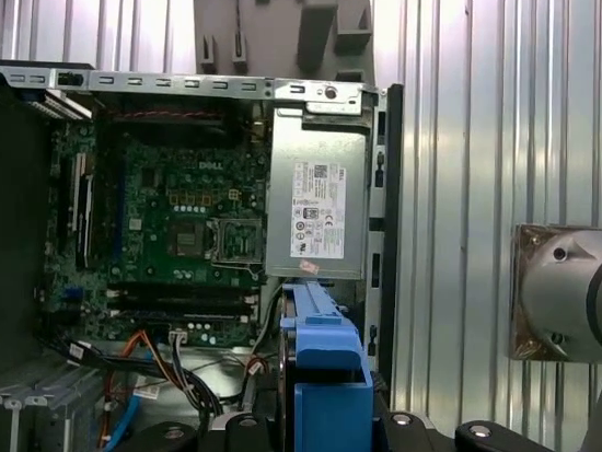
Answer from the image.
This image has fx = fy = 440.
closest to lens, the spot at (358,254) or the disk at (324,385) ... The disk at (324,385)
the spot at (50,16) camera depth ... 20 in
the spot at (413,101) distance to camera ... 20 in
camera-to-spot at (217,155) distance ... 19 in
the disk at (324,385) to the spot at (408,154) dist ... 17 in
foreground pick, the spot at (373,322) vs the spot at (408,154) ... The spot at (373,322)
